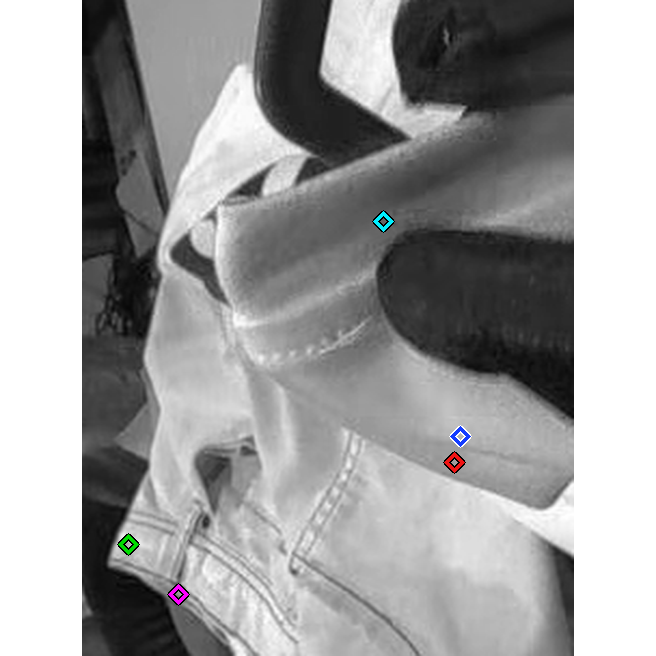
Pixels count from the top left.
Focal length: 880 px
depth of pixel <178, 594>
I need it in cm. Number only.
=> 51.8
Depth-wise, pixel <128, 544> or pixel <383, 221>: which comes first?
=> pixel <383, 221>
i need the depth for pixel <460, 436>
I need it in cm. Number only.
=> 11.1
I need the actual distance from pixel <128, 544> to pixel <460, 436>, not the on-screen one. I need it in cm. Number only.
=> 46.5
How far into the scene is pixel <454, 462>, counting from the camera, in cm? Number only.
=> 12.0
